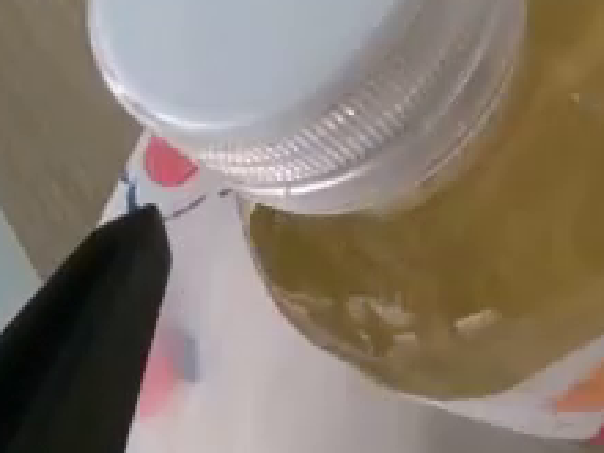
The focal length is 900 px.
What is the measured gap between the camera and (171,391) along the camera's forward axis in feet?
0.594

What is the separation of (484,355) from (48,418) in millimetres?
50

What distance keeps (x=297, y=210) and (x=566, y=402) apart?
0.061 meters

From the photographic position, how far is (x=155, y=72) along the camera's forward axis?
0.285 feet

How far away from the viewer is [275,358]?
0.194m

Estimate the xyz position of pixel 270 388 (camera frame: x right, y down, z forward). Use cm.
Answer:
(-0.6, 3.5, 19.4)

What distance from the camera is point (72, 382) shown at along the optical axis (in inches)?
3.74

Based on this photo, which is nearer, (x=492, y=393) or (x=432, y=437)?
(x=492, y=393)

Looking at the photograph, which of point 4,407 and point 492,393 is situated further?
point 492,393

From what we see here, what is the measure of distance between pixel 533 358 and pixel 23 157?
0.260 m

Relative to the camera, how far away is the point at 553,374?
0.115 metres

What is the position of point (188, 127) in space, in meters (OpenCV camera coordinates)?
(-0.010, -0.009, 0.084)

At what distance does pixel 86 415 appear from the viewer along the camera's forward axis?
0.322 ft

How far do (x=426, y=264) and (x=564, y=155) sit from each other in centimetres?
2.0

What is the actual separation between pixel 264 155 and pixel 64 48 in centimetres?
27.8

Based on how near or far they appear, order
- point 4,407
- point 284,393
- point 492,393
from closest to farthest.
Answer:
1. point 4,407
2. point 492,393
3. point 284,393

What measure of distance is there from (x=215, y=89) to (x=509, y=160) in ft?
0.111

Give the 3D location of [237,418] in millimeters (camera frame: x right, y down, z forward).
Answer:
(-13, 40, 189)

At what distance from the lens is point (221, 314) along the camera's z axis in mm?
184

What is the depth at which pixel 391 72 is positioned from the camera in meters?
0.081

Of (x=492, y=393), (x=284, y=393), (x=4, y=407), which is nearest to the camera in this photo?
(x=4, y=407)

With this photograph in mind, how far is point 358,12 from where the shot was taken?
0.079 m
